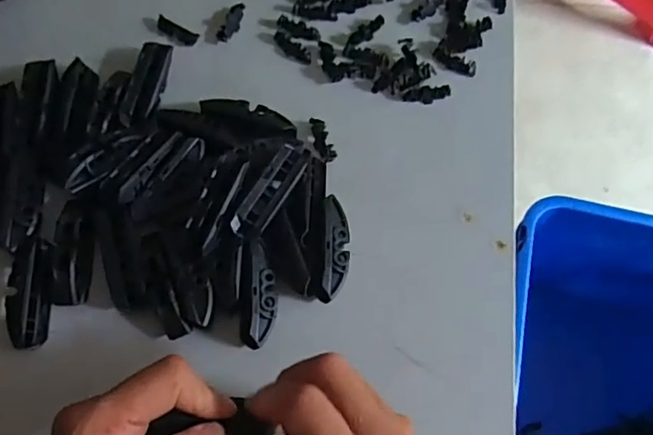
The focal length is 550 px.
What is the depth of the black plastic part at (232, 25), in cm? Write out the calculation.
Endpoints: (241, 3), (222, 42)
Actual span: about 3.4 cm
Span in the image = sqrt((241 - 222)^2 + (42 - 3)^2) = 43 px
Distance from the camera = focal length * actual span / span in the image = 550 * 3.4 / 43 = 43.5 cm
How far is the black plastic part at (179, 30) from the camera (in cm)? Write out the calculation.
Endpoints: (157, 21), (196, 42)
Actual span: about 3.4 cm
Span in the image = sqrt((196 - 157)^2 + (42 - 21)^2) = 44 px
Distance from the camera = focal length * actual span / span in the image = 550 * 3.4 / 44 = 42.5 cm
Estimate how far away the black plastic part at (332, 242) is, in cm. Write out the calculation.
Endpoints: (333, 194), (326, 303)
Actual span: about 7.2 cm
Span in the image = sqrt((333 - 326)^2 + (303 - 194)^2) = 109 px
Distance from the camera = focal length * actual span / span in the image = 550 * 7.2 / 109 = 36.3 cm
